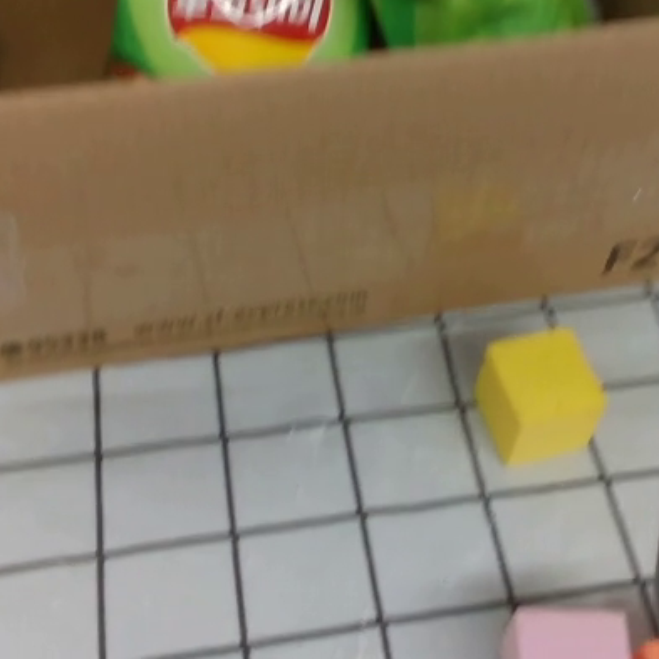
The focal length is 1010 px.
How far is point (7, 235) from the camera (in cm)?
34.4
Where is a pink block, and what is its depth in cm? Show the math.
Pixel: (540, 633)
Edge pixels: (507, 633), (627, 633)
Apparent size = 627 - 507 = 120 px
True size ≈ 4.0 cm
Distance from the camera = focal length · true size / apparent size = 1010 · 4.0 / 120 = 33.7 cm
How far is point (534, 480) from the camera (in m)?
0.411
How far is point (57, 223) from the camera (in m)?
0.344
